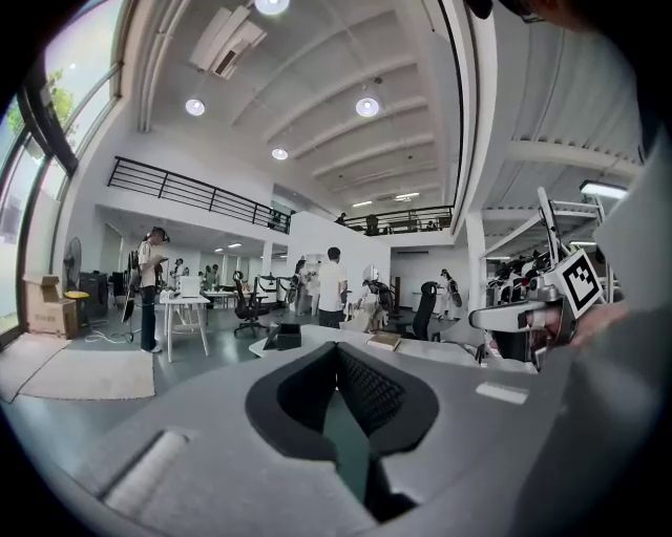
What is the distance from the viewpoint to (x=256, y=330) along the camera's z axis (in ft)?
9.341

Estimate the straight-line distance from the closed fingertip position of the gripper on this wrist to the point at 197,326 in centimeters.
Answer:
239.3

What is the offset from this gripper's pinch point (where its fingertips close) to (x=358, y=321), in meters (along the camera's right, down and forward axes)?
(0.248, 0.580, 1.571)

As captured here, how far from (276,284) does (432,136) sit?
771.4 centimetres

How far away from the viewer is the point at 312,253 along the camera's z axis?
543.2cm

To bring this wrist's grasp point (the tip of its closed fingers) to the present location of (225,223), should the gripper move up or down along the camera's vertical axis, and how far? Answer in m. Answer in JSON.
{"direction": "up", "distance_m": 1.294}

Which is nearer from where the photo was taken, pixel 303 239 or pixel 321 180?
pixel 303 239

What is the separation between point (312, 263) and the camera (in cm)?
526.7

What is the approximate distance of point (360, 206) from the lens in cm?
962.8

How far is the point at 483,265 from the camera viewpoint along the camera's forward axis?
2102 mm

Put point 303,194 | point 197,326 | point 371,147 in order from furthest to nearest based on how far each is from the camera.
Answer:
point 303,194 → point 371,147 → point 197,326

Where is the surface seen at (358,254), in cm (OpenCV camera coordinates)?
(67.9, -29.0, 459.9)

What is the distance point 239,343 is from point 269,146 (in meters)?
7.026

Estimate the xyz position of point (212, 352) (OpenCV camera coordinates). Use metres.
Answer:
(-1.712, 1.243, 1.716)

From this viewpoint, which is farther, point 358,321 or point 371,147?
point 371,147

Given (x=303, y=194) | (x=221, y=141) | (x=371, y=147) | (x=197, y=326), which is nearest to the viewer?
(x=197, y=326)

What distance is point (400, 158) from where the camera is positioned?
5.787 meters

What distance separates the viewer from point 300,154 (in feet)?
19.847

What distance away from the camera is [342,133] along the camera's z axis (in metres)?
4.955

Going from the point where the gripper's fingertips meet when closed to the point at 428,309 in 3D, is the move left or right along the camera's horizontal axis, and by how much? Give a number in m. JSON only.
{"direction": "right", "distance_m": 1.011}

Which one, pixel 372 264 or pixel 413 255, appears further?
pixel 413 255

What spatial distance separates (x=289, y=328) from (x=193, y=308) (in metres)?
4.804

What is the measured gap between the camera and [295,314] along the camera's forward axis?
4520 mm

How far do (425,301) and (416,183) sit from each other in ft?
25.709

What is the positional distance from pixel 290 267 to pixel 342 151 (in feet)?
17.500

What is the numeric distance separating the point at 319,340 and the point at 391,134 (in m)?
6.873

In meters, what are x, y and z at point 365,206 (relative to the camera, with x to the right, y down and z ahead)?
(1.906, -3.638, 9.475)
